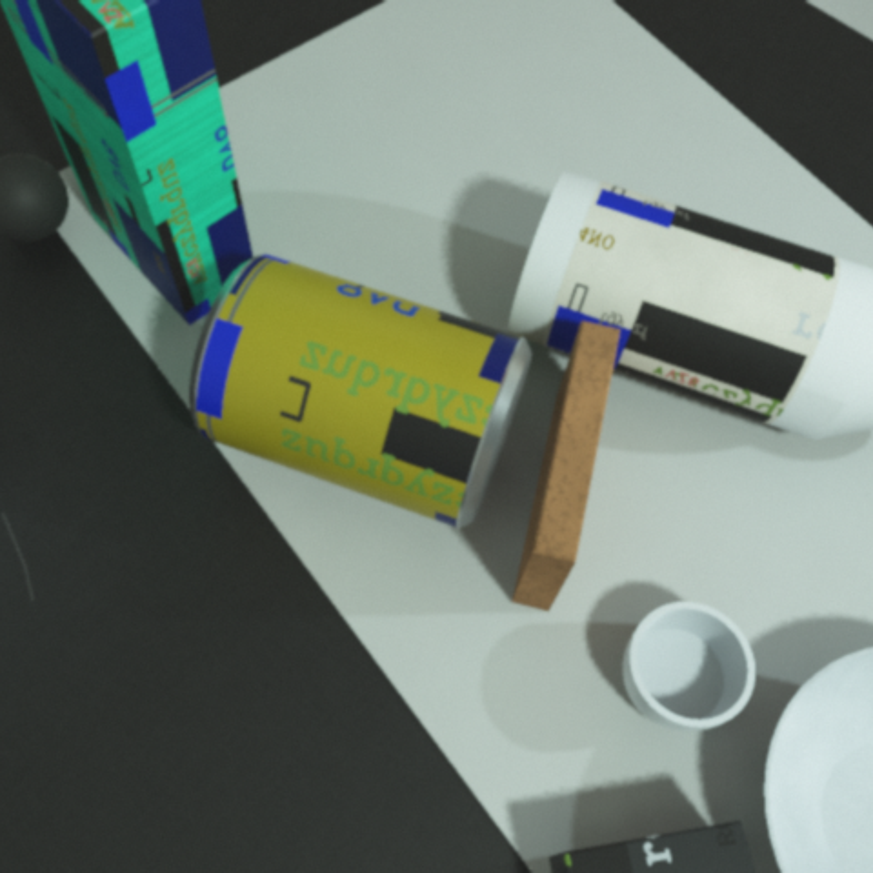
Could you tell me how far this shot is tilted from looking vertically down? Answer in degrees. 25°
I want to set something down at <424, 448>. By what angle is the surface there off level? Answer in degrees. 45°
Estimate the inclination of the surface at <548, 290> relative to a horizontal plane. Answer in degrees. 56°
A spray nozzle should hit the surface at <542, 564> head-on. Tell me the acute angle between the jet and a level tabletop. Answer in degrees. 0°
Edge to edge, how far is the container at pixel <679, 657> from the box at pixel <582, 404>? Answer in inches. 1.2in
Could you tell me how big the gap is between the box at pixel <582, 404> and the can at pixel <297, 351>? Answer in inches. 0.6in
